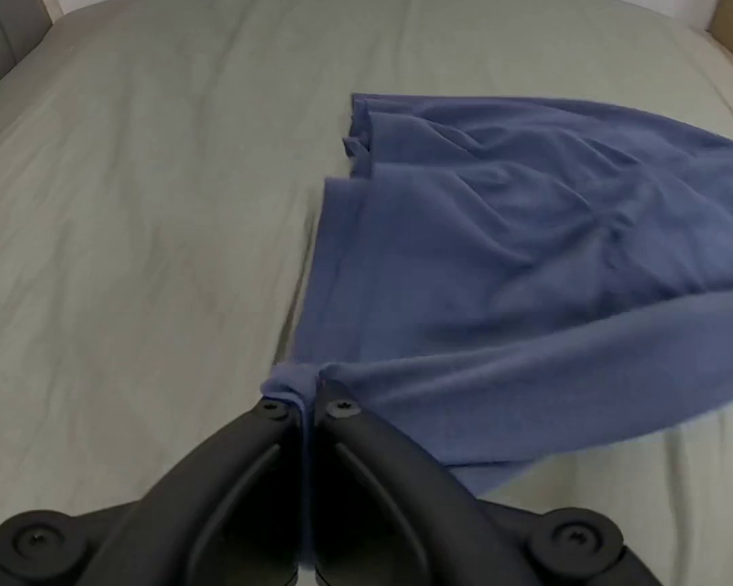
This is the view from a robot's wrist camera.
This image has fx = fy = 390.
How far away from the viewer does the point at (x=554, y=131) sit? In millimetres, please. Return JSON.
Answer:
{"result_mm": 250}
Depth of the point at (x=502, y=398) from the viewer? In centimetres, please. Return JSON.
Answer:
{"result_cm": 16.2}
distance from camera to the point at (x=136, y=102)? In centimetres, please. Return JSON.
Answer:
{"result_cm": 28.5}
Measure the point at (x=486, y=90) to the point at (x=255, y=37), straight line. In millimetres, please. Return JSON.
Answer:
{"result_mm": 253}
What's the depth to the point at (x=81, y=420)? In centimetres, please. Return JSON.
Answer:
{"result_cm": 16.0}
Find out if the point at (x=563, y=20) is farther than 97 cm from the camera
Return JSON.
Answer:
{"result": false}
